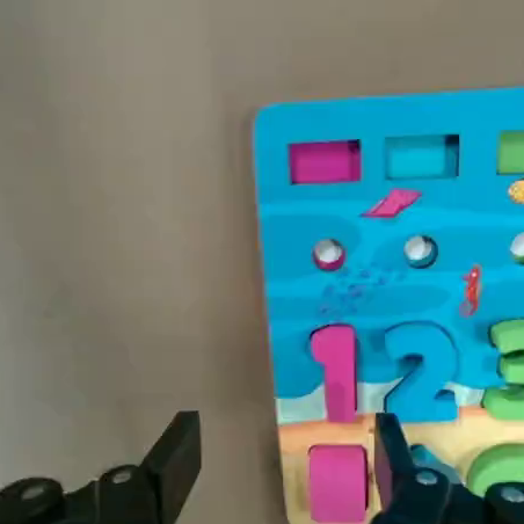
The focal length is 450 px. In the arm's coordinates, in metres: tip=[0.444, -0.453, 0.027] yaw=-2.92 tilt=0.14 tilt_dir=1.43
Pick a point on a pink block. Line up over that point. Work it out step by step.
Pink block: pixel (337, 466)
Where the gripper would land: (292, 411)
Gap right in the image ≈ 0.017 m
Gap up in the image ≈ -0.021 m
Image right, in the arm's axes = (cos(yaw), sin(yaw)) = (cos(-2.92), sin(-2.92)) = (-0.976, -0.220)
Image up, in the arm's axes = (-sin(yaw), cos(yaw)) = (0.220, -0.976)
Move = gap right × image right + gap up × image up = 0.017 × (-0.976, -0.220) + (-0.021) × (0.220, -0.976) = (-0.021, 0.017) m
Goal = tip + move = (0.444, -0.453) + (-0.021, 0.017) = (0.423, -0.436) m
Length of the move = √((-0.021)² + 0.017²) = 0.027 m
Lined up before the move (within 0.02 m)? 0.027 ≥ 0.02, so no
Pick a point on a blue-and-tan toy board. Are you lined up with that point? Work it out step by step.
Blue-and-tan toy board: pixel (471, 248)
Where the gripper would land: (292, 411)
Gap right in the image ≈ 0.059 m
Gap up in the image ≈ 0.063 m
Image right, in the arm's axes = (cos(yaw), sin(yaw)) = (cos(-2.92), sin(-2.92)) = (-0.976, -0.220)
Image up, in the arm's axes = (-sin(yaw), cos(yaw)) = (0.220, -0.976)
Move = gap right × image right + gap up × image up = 0.059 × (-0.976, -0.220) + 0.063 × (0.220, -0.976) = (-0.044, -0.074) m
Goal = tip + move = (0.444, -0.453) + (-0.044, -0.074) = (0.400, -0.527) m
Length of the move = √((-0.044)² + (-0.074)²) = 0.086 m
Lined up (within 0.02 m)? 0.086 ≥ 0.02, so no
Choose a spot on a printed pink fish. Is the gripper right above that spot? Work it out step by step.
Printed pink fish: pixel (399, 199)
Where the gripper would land: (292, 411)
Gap right in the image ≈ 0.035 m
Gap up in the image ≈ 0.078 m
Image right, in the arm's axes = (cos(yaw), sin(yaw)) = (cos(-2.92), sin(-2.92)) = (-0.976, -0.220)
Image up, in the arm's axes = (-sin(yaw), cos(yaw)) = (0.220, -0.976)
Move = gap right × image right + gap up × image up = 0.035 × (-0.976, -0.220) + 0.078 × (0.220, -0.976) = (-0.017, -0.084) m
Goal = tip + move = (0.444, -0.453) + (-0.017, -0.084) = (0.427, -0.537) m
Length of the move = √((-0.017)² + (-0.084)²) = 0.086 m
Lined up (within 0.02 m)? 0.086 ≥ 0.02, so no
